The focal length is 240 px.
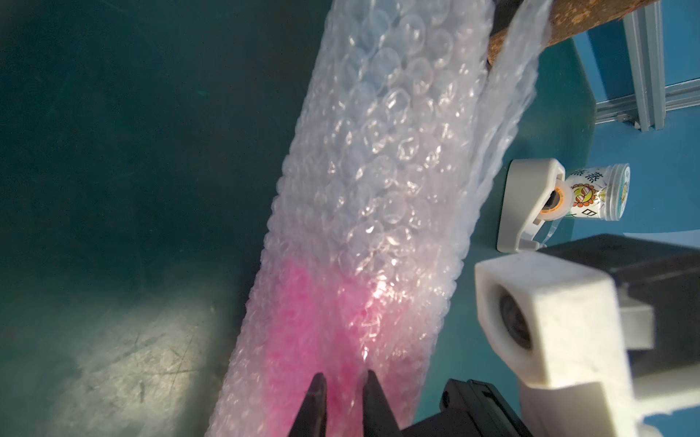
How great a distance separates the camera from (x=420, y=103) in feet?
0.24

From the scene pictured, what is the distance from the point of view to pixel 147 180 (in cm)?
11.5

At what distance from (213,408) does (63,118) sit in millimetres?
153

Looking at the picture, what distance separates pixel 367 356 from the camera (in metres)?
0.09

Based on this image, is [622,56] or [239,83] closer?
[239,83]

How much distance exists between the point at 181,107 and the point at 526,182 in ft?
1.12

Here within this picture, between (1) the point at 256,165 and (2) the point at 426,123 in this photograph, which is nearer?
(2) the point at 426,123

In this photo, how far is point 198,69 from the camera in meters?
0.12

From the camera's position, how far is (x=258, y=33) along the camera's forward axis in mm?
134

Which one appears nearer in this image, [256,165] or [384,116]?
[384,116]

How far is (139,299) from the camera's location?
4.66 inches

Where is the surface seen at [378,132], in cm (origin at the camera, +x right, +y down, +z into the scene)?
(1.0, -2.7, 7.6)

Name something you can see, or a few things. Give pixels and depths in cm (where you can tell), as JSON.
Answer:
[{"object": "bubble wrap", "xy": [378, 169]}, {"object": "table", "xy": [125, 351], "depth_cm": 11.8}]

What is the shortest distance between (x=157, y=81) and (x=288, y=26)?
76mm

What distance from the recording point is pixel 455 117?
74 millimetres

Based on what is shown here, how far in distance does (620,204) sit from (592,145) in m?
0.30

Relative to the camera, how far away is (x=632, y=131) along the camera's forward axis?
0.51m

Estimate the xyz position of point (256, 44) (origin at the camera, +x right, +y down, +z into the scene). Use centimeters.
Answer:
(-5.0, -9.2, 13.4)
